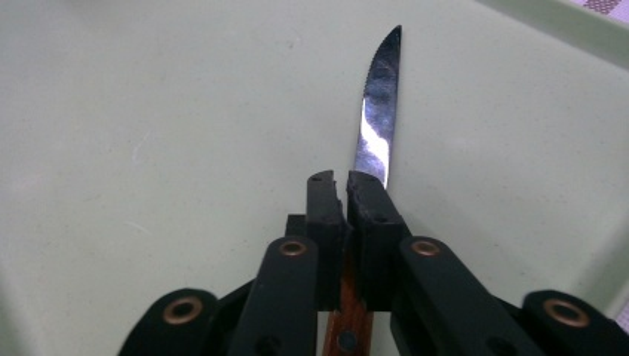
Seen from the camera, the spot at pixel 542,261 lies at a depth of 11.0 centimetres.
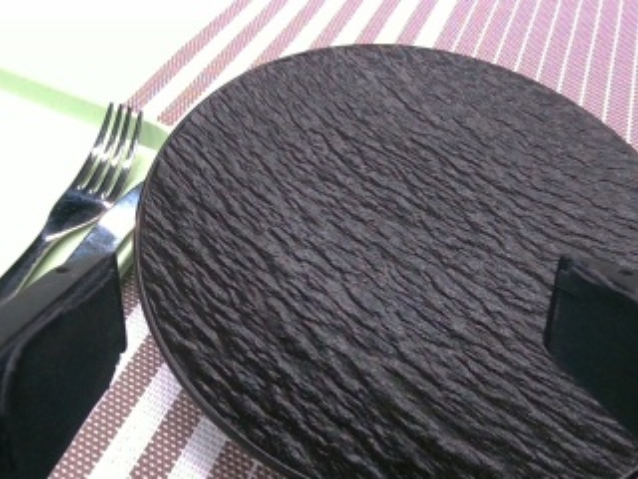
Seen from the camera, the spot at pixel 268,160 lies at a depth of 19.1 centimetres.
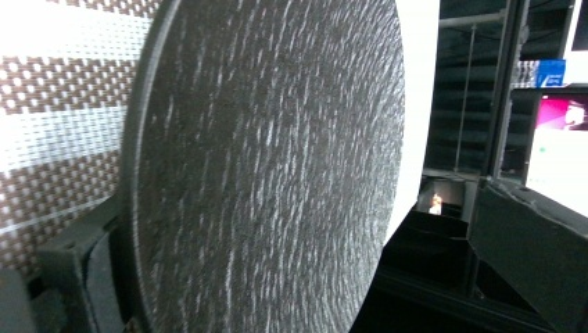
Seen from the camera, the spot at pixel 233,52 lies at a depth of 8.6 centimetres.
